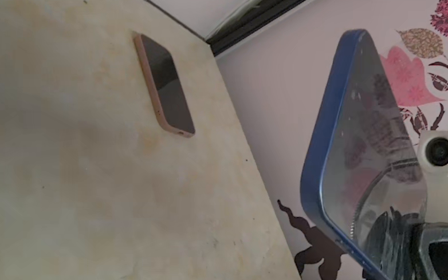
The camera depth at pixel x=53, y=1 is 0.506m.
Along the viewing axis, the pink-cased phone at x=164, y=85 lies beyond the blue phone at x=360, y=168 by 0.477m.
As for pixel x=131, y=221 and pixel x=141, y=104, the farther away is pixel x=141, y=104.
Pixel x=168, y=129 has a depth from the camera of 0.574m.
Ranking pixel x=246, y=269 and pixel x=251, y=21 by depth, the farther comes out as pixel x=251, y=21.
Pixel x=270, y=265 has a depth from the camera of 0.646m.
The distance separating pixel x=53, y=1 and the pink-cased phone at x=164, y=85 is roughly 0.163m.
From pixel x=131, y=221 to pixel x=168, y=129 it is 0.169m.
